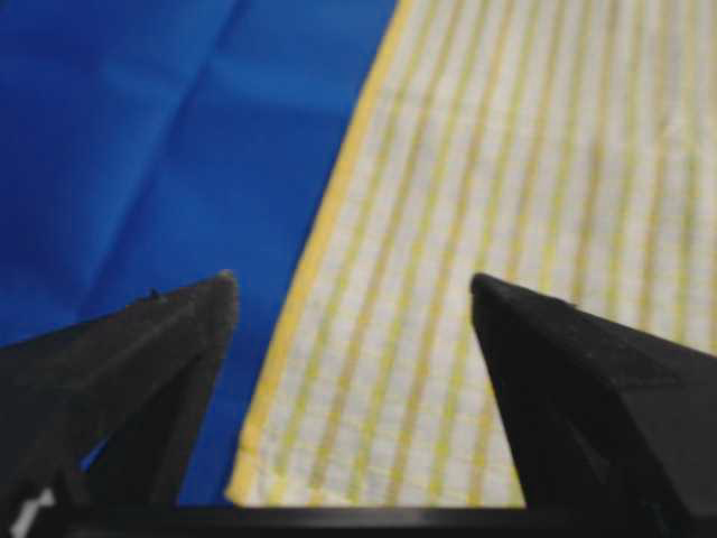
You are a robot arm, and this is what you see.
In this photo, of pixel x=625, y=299 and pixel x=447, y=53, the more distant one is pixel x=447, y=53.
